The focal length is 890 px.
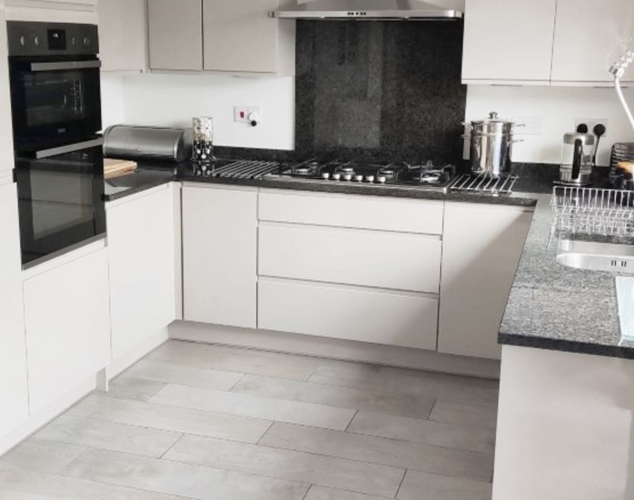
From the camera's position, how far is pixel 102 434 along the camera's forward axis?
3.44 metres

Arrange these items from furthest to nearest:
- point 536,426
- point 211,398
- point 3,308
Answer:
point 211,398 > point 3,308 > point 536,426

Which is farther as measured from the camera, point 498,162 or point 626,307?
point 498,162

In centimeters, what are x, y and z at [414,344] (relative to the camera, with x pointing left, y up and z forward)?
(-45, -43, 411)

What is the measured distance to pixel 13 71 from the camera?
295cm

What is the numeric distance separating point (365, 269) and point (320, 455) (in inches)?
41.4

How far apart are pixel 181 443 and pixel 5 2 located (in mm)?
1718

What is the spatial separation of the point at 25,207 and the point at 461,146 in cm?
218

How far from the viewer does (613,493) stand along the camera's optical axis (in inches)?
81.9

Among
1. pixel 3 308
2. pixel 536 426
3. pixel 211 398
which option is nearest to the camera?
pixel 536 426

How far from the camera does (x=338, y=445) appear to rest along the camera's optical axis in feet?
11.2

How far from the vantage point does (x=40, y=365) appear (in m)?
3.28

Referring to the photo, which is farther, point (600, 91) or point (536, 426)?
point (600, 91)

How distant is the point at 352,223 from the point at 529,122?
3.23ft

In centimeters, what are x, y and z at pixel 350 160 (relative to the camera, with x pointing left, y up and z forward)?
(-17, 45, 453)

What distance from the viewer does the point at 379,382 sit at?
4065 millimetres

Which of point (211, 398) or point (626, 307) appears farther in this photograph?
point (211, 398)

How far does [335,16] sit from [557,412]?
241 cm

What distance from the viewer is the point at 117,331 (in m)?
3.84

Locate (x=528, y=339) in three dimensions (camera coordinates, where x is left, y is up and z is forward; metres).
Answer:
(-0.47, -0.20, 2.01)

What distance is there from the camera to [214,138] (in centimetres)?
472

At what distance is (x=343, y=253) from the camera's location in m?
4.13

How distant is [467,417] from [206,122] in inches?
79.2
